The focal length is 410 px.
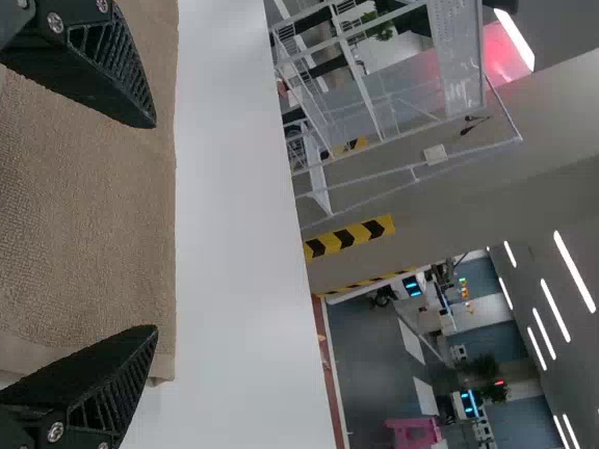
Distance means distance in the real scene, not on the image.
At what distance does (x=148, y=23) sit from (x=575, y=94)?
2.522 metres

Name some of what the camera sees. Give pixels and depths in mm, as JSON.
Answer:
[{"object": "towel", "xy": [78, 185], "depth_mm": 276}]

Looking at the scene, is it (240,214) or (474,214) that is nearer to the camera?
(240,214)

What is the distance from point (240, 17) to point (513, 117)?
6.672ft

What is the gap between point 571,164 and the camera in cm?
208.1

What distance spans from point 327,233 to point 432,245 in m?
0.740

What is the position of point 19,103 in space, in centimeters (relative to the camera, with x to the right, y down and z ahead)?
(-17.0, -7.4, 25.4)

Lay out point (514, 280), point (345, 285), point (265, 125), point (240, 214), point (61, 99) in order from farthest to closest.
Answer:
point (514, 280)
point (345, 285)
point (265, 125)
point (240, 214)
point (61, 99)

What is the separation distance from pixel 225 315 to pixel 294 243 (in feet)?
0.900

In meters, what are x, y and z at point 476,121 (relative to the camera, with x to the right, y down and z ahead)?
(1.046, -0.613, 2.369)

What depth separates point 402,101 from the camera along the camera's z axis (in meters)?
2.538

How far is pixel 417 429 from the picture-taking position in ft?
12.995

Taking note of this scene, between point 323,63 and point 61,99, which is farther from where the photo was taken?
point 323,63

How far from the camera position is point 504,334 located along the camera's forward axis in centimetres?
856.8

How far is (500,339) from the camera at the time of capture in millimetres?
8565

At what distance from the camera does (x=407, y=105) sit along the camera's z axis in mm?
2524

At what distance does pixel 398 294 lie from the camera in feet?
17.910

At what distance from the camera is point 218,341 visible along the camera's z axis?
0.389 m
